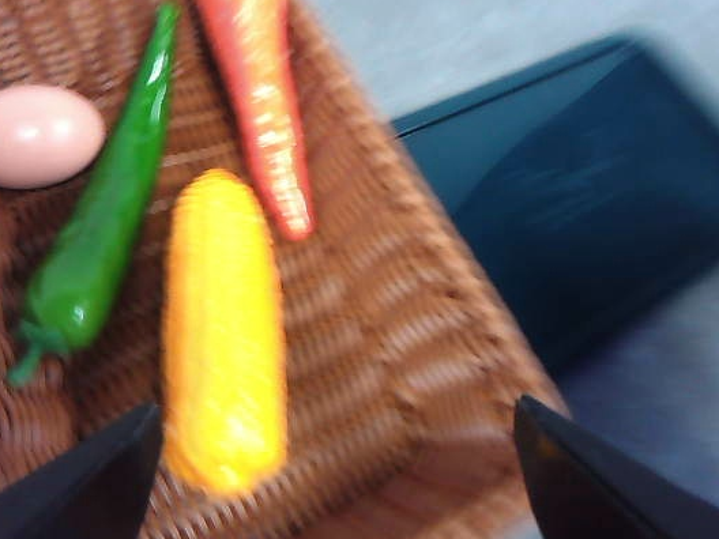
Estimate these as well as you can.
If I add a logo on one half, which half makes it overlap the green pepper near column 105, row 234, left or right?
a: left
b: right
a: left

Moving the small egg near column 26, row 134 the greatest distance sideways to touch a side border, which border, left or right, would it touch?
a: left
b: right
b: right

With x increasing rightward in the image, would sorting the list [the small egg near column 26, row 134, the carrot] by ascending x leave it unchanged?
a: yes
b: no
a: yes

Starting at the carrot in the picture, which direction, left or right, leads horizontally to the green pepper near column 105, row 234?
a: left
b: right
a: left

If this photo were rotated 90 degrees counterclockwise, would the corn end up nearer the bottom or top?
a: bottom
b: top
a: bottom

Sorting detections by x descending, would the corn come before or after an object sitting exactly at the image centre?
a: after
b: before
a: after

